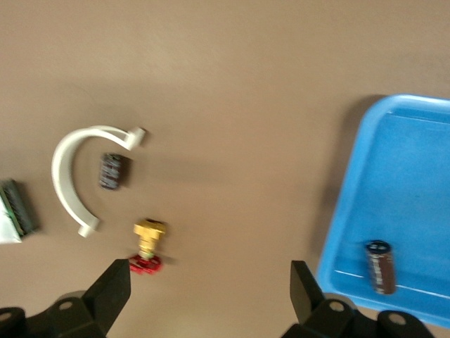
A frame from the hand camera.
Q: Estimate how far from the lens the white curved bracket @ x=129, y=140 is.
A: around 13.8in
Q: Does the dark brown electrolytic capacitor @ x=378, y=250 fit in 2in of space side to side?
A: yes
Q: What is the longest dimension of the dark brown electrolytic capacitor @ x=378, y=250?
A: around 2.5in
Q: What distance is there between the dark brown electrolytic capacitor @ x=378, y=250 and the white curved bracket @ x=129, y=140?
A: around 13.4in
